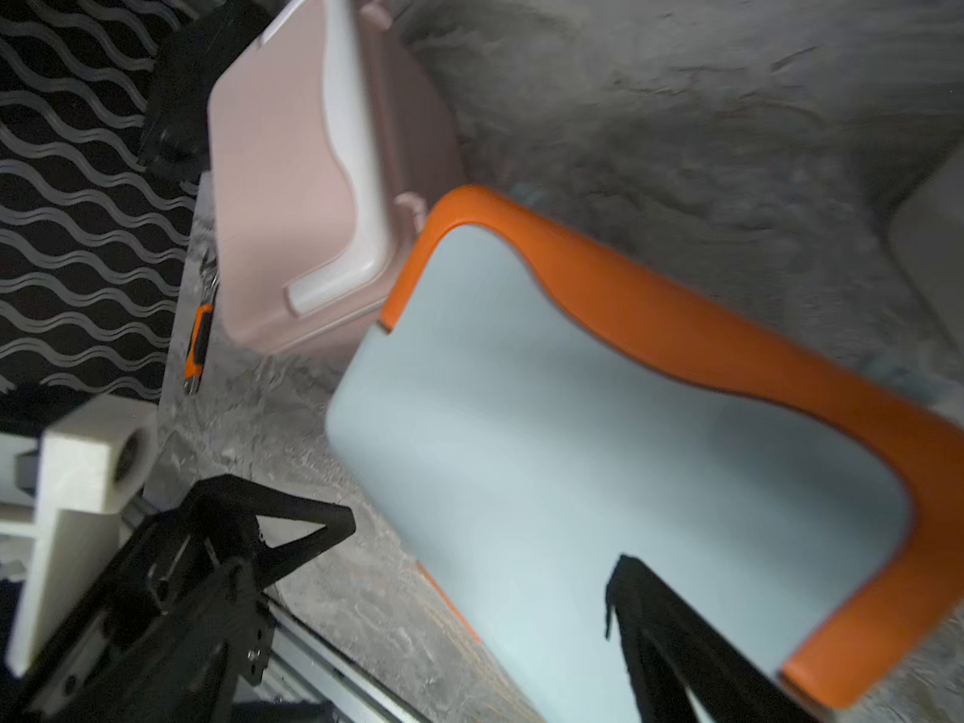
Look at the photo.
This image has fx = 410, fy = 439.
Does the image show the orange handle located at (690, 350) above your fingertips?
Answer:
yes
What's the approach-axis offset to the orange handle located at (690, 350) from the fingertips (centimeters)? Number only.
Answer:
6.8
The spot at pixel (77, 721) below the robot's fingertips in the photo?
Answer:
yes
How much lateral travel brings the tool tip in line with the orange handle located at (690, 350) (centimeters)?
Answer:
right 8.9
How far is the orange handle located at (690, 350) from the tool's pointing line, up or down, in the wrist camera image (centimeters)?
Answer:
up 2.4
